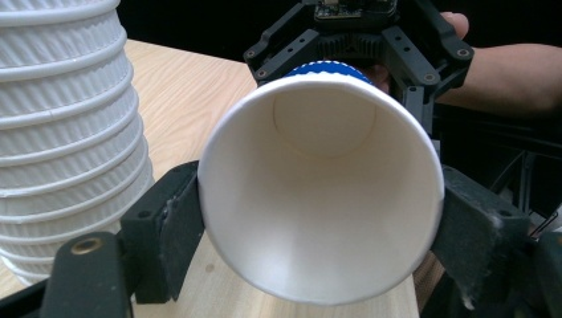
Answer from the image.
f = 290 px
Estimate the camera's range to the point at (175, 178). Answer: 3.3 in
Tell which is farther away: the point at (509, 78) or the point at (293, 276). Answer: The point at (509, 78)
Quick one: depth of the point at (407, 288)? Answer: 8.4 in
